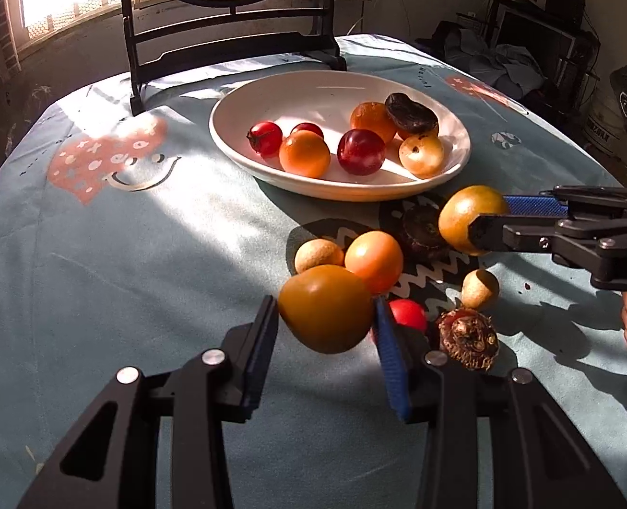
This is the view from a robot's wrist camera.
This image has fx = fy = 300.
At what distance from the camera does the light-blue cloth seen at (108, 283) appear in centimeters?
roughly 16.4 cm

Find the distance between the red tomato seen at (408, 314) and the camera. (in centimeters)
roughly 14.4 cm

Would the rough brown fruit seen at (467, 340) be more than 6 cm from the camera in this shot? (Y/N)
Y

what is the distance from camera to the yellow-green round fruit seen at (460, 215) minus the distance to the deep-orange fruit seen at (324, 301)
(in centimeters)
roughly 3.2 cm

